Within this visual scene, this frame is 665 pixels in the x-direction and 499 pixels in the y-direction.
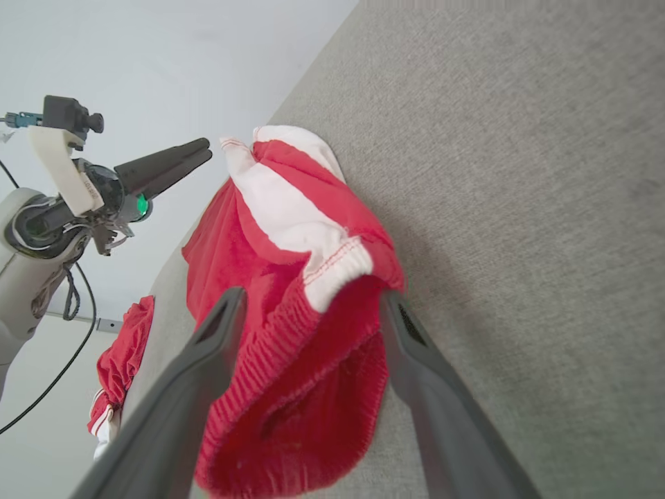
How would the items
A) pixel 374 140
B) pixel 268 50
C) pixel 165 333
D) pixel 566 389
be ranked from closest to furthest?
pixel 566 389
pixel 374 140
pixel 165 333
pixel 268 50

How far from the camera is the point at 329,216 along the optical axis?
0.147 meters

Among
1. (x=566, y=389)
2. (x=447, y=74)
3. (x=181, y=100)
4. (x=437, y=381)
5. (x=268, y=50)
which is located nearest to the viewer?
(x=437, y=381)

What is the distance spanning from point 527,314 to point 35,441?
1228mm

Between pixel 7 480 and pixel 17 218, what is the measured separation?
0.962 metres

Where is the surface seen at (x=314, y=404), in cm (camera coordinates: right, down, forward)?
(-0.7, 5.9, 12.9)

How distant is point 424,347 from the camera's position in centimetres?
8.0

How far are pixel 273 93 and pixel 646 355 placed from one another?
0.648m

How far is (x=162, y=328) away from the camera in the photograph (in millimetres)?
417

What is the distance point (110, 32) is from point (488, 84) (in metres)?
0.614

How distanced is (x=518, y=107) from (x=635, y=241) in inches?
2.55

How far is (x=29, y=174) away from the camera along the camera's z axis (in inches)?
27.88

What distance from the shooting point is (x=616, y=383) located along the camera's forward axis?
0.087 metres

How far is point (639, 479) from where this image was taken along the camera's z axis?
7.8 cm

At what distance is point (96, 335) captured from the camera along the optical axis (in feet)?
3.472

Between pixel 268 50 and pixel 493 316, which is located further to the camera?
pixel 268 50

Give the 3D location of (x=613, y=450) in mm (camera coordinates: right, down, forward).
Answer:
(69, 49, 83)

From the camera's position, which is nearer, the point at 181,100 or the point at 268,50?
the point at 268,50

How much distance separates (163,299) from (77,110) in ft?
0.873

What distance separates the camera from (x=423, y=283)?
0.454ft

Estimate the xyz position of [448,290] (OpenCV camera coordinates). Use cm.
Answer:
(4.3, 1.6, 13.0)

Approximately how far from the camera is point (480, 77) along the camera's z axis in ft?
0.484
